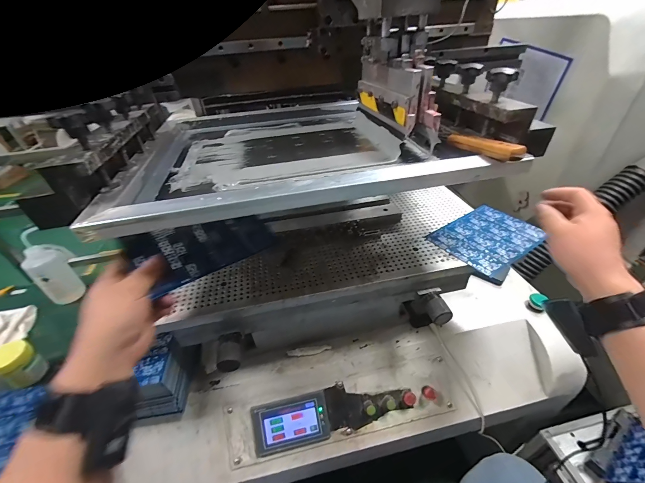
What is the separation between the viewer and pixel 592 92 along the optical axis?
0.703 meters

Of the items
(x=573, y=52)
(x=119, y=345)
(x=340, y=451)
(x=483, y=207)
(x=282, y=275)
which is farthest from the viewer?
(x=573, y=52)

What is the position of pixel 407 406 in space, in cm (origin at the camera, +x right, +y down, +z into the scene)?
(16.8, 32.6, 55.2)

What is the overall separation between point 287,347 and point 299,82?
58.7cm

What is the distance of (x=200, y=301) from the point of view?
0.439 m

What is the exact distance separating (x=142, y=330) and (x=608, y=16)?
1152 mm

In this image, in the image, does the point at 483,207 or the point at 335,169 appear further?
the point at 483,207

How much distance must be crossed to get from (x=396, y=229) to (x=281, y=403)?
40.2cm

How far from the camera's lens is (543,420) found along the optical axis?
622 mm

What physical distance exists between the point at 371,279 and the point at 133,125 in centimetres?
42.2

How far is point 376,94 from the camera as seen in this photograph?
44.9cm

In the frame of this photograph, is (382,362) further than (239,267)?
Yes

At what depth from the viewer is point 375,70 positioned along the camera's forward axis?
1.478 ft

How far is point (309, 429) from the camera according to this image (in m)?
0.529

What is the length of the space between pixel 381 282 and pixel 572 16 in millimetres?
922

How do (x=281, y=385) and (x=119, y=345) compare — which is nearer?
(x=119, y=345)

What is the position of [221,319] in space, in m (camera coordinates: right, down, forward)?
(-0.160, 0.123, 0.442)

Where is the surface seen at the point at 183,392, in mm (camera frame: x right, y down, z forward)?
(-248, 271, 500)

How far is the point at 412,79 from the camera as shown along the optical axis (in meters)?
0.352

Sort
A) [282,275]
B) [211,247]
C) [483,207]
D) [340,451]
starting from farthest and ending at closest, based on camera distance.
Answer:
[483,207], [340,451], [282,275], [211,247]

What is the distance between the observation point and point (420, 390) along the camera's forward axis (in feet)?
1.831

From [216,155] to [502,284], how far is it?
0.693 metres

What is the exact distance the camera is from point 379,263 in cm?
48.7
